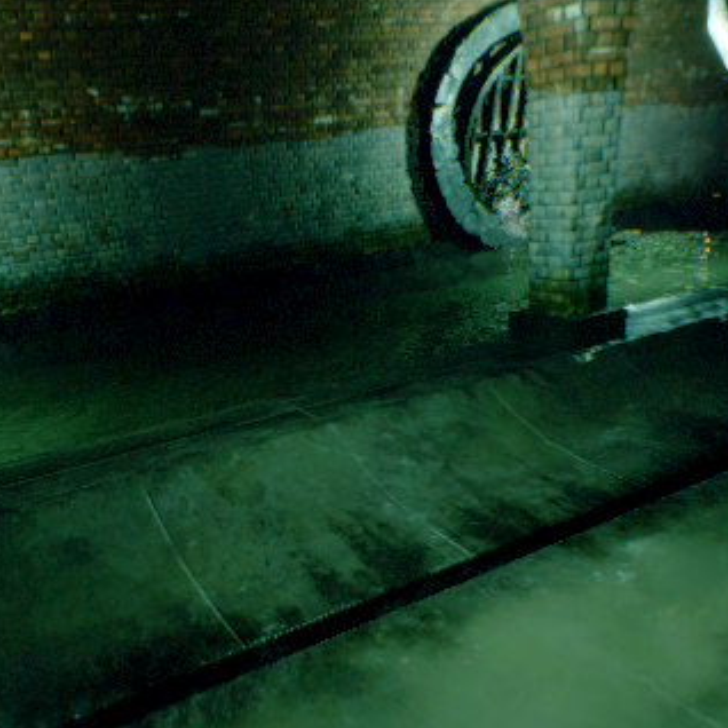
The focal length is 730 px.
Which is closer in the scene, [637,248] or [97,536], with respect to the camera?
[97,536]

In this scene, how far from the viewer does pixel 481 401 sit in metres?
5.06

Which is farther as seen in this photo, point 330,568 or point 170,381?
point 170,381

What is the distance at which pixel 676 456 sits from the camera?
4677mm

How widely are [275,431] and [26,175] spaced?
5.34 m

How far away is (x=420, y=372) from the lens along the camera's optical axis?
5558 mm

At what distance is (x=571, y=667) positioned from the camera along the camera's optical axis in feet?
9.79

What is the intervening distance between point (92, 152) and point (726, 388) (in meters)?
6.81

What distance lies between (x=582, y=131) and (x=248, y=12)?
4994 mm

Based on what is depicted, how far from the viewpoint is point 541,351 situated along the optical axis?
19.4ft

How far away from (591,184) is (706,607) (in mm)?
3354

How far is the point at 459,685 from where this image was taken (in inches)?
114

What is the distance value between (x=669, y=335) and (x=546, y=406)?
5.43ft

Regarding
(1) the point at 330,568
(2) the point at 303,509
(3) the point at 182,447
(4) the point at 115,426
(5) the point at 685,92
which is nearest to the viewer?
(1) the point at 330,568

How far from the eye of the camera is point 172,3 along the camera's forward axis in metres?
8.26

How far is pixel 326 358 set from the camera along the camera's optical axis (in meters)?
8.06

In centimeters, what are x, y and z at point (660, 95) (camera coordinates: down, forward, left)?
(-443, 1357, -487)

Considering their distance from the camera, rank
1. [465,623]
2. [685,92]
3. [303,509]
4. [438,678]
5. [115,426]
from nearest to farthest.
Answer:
[438,678] < [465,623] < [303,509] < [115,426] < [685,92]

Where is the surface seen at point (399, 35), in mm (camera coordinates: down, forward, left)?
(-4236, 10202, -385)

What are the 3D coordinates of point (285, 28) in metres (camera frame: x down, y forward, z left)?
(-3.98, 9.21, 1.01)

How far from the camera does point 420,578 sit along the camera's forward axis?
3.46 m

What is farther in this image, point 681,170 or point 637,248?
point 681,170

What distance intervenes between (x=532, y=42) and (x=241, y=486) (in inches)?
152
